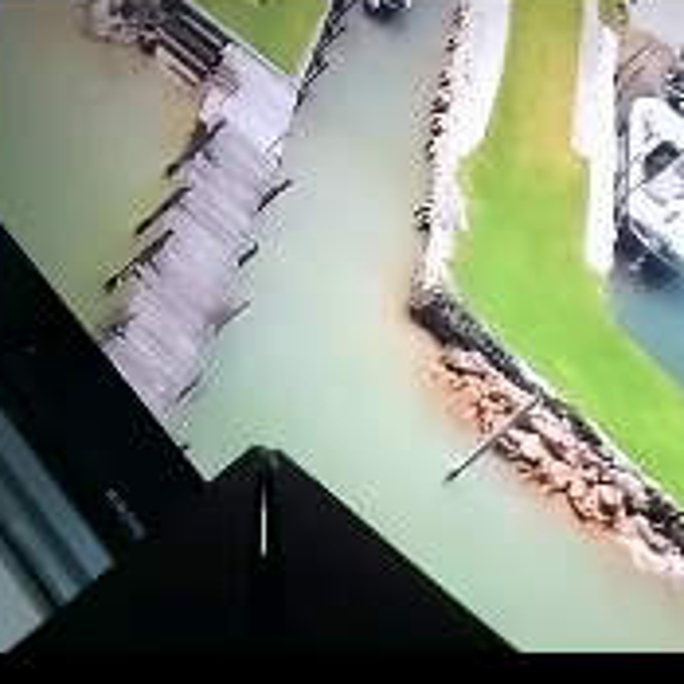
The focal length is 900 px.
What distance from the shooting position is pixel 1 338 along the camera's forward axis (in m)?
0.484

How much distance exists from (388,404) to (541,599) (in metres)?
0.114

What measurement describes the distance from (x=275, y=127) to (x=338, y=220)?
64 mm

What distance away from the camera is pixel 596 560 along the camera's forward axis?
0.414 m

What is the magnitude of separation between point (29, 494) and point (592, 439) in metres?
0.286

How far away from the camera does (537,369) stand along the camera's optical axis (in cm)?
43.5

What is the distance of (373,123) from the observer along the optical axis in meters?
0.471

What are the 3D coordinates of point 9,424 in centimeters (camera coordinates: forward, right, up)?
(47.5, -18.1, -4.5)

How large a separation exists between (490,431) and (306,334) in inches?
4.07

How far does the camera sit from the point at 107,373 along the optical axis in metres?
0.468

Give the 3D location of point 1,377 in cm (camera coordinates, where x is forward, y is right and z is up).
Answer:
(48.1, -18.7, -1.9)

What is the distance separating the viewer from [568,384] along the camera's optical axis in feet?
1.415

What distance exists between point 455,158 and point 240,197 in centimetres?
11.3

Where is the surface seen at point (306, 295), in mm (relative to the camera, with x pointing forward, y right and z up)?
(464, -18, 24)

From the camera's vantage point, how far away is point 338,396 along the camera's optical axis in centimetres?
45.1

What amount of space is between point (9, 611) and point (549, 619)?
0.272 meters

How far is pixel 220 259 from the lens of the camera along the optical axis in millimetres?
475

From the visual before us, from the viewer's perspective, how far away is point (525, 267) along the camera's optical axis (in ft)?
1.457
